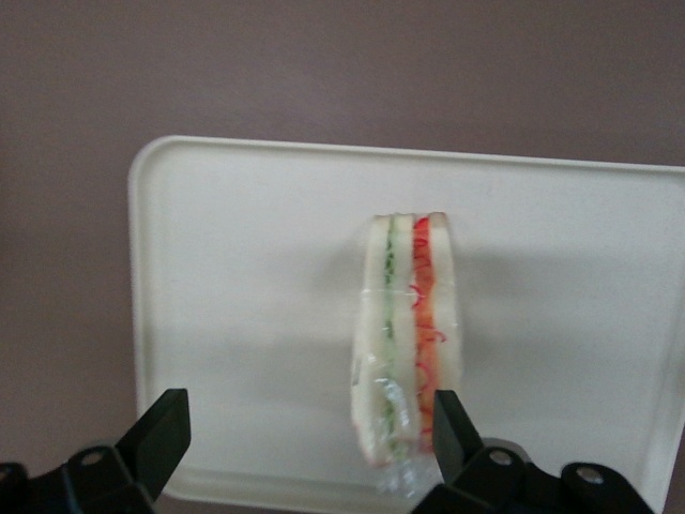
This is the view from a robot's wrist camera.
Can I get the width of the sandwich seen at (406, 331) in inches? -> About 2.3 in across.
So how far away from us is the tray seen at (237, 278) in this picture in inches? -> About 11.5 in.
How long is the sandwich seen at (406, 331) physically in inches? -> About 5.4 in, I think.
